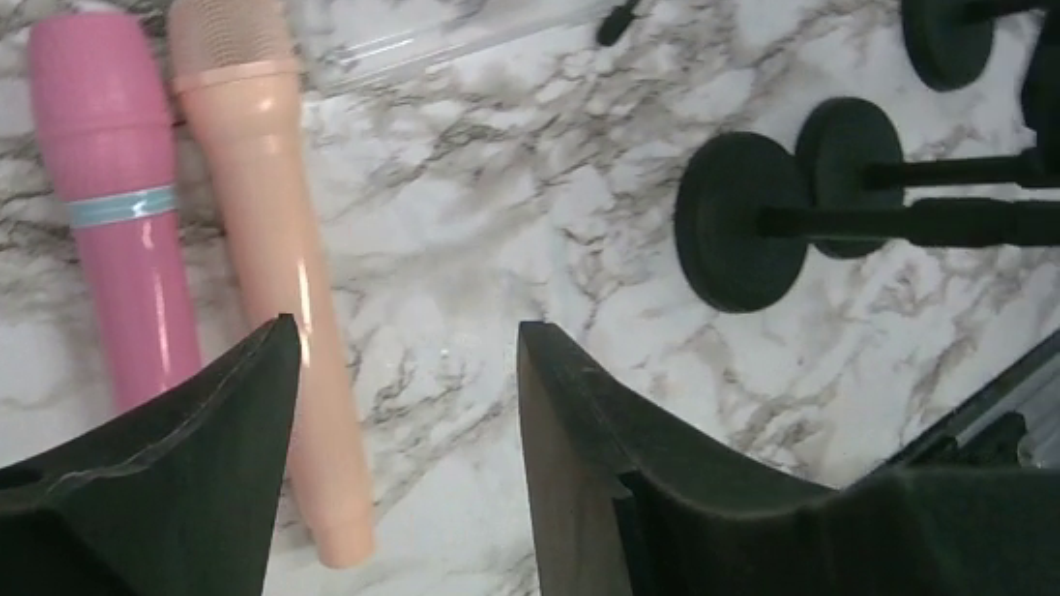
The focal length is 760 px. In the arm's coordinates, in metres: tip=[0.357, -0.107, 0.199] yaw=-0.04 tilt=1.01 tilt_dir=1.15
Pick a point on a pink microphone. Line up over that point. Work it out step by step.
Pink microphone: at (99, 95)
Where the gripper would land: (206, 306)
Error right in the picture ≈ -0.045 m
Error up in the picture ≈ 0.072 m
Picture right, in the arm's axes = (cos(yaw), sin(yaw)) = (cos(-0.04), sin(-0.04)) = (0.999, -0.040)
Picture up, in the arm's axes = (-sin(yaw), cos(yaw)) = (0.040, 0.999)
Move = error right × picture right + error up × picture up = -0.045 × (0.999, -0.040) + 0.072 × (0.040, 0.999) = (-0.042, 0.074) m
Target = tip + move = (0.357, -0.107) + (-0.042, 0.074) = (0.315, -0.033) m
Length of the move = √((-0.042)² + 0.074²) = 0.085 m
Already lined up (within 0.02 m)? 0.085 ≥ 0.02, so no
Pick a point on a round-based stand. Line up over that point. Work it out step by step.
Round-based stand: at (739, 269)
Where the gripper would land: (206, 306)
Error right in the picture ≈ 0.300 m
Error up in the picture ≈ 0.014 m
Picture right, in the arm's axes = (cos(yaw), sin(yaw)) = (cos(-0.04), sin(-0.04)) = (0.999, -0.040)
Picture up, in the arm's axes = (-sin(yaw), cos(yaw)) = (0.040, 0.999)
Move = error right × picture right + error up × picture up = 0.300 × (0.999, -0.040) + 0.014 × (0.040, 0.999) = (0.300, 0.002) m
Target = tip + move = (0.357, -0.107) + (0.300, 0.002) = (0.657, -0.105) m
Length of the move = √(0.300² + 0.002²) = 0.300 m
Already lined up (within 0.02 m)? 0.300 ≥ 0.02, so no
